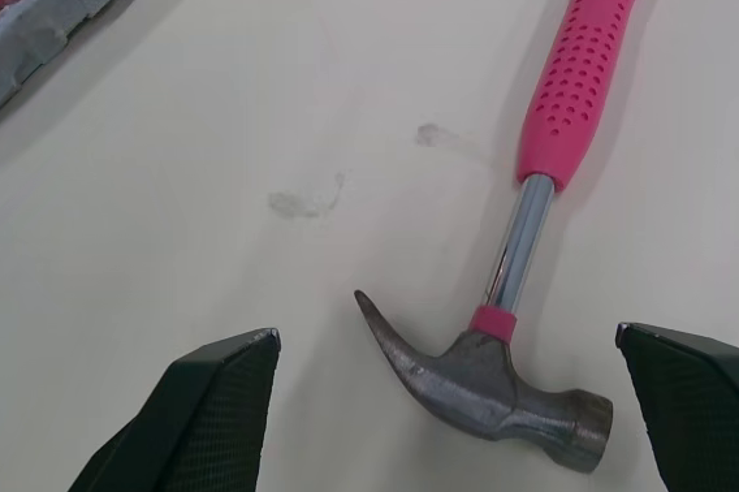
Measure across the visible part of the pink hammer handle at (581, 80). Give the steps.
Actual size ≈ 2.1 cm
Endpoints: (543, 68), (608, 90)
Size in pixels = √((608 − 543)² + (90 − 68)²) = 69 px
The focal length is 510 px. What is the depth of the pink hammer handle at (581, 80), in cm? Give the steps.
Depth = focal length × actual size ÷ size in pixels = 510 × 2.1 ÷ 69 = 15.5 cm
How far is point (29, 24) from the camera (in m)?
0.194
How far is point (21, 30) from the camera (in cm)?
19.3
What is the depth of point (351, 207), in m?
0.171
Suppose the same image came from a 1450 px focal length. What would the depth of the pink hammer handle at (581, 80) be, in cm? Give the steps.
Depth = focal length × actual size ÷ size in pixels = 1450 × 2.1 ÷ 69 = 44.1 cm
